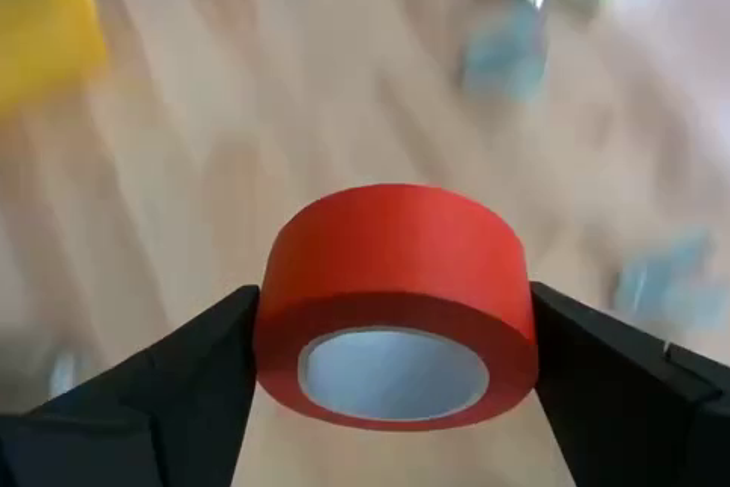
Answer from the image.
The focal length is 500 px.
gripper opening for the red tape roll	0.048 meters
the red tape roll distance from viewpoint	0.082 meters
